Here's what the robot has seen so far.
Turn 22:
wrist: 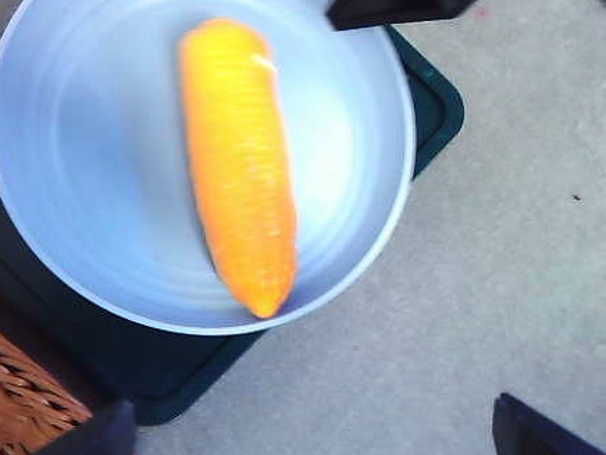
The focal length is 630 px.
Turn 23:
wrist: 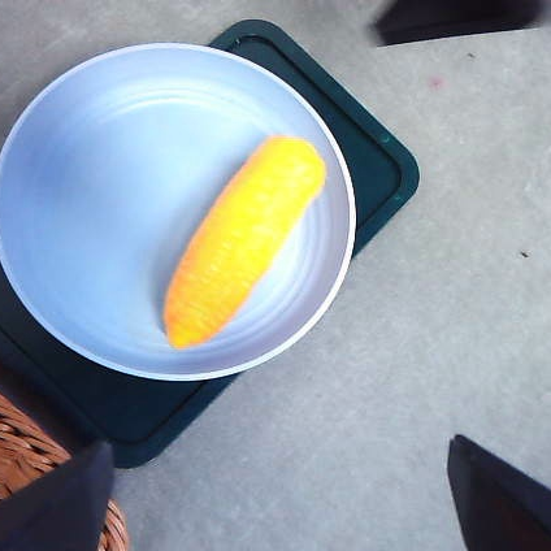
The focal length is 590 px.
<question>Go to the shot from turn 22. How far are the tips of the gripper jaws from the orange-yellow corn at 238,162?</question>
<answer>191 mm</answer>
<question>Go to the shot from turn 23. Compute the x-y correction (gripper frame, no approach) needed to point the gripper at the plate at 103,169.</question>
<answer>left 110 mm, then up 27 mm</answer>
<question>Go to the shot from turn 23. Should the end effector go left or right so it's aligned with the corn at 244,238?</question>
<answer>left</answer>
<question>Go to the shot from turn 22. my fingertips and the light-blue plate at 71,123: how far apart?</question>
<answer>258 mm</answer>
